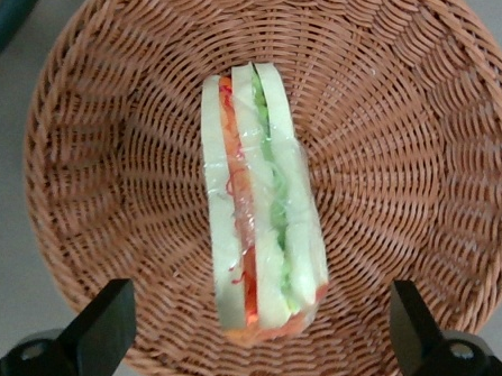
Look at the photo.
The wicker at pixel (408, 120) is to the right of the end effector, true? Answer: yep
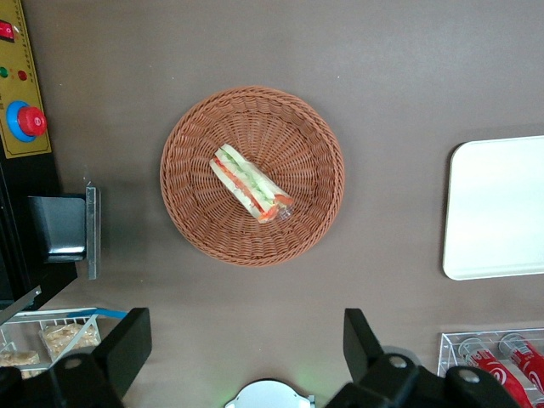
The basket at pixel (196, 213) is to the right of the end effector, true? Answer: nope
